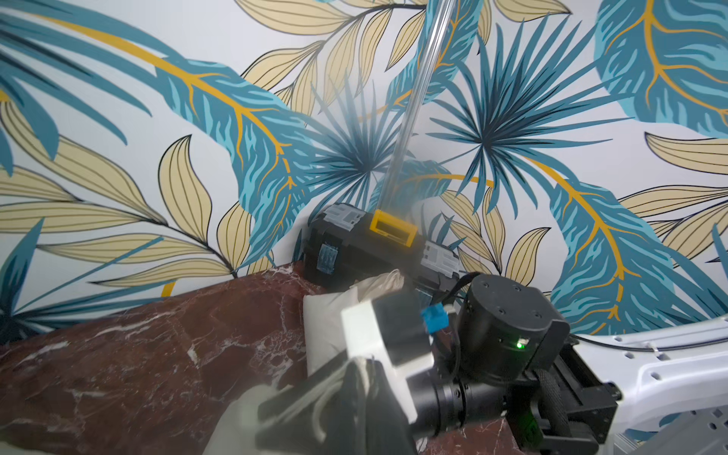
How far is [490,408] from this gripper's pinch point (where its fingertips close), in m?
0.184

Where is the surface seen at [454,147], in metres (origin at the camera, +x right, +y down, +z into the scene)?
(0.278, -0.228, 0.784)

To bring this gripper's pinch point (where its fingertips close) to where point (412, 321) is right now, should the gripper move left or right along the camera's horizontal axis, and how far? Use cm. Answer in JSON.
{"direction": "right", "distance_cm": 2.6}

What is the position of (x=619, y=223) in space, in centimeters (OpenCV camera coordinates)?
(55.7, -0.7, 55.3)

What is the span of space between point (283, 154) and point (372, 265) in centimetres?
33.6

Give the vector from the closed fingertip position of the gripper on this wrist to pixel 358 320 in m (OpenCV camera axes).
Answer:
(-0.003, -0.001, 0.048)

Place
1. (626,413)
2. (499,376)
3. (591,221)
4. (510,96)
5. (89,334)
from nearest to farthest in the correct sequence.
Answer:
(499,376) < (626,413) < (89,334) < (591,221) < (510,96)

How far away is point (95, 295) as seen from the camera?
0.476m

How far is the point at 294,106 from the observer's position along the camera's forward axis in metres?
0.589

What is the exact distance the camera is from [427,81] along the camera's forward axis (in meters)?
0.808

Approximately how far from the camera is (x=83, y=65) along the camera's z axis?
1.139 feet

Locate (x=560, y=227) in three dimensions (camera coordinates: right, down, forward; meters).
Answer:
(0.485, 0.001, 0.627)

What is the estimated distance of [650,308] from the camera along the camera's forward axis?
0.541 meters

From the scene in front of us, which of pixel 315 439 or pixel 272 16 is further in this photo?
pixel 272 16

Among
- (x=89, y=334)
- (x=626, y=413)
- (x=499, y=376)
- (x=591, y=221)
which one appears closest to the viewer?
(x=499, y=376)

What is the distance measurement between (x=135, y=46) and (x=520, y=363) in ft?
1.958

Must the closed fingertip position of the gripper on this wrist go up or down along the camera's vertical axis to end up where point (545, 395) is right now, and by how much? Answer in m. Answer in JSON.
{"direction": "down", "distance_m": 0.078}

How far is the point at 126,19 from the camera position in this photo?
14.04 inches

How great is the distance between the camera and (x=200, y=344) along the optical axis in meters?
0.505

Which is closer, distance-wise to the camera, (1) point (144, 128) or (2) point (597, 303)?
(1) point (144, 128)

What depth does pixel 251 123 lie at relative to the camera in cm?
53.8

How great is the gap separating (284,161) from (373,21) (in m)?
0.391

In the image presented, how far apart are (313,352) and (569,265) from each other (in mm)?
637

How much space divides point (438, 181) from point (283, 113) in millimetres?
509

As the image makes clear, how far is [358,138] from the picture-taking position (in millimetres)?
775

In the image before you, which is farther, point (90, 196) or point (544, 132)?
point (544, 132)

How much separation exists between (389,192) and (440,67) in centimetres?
40.9
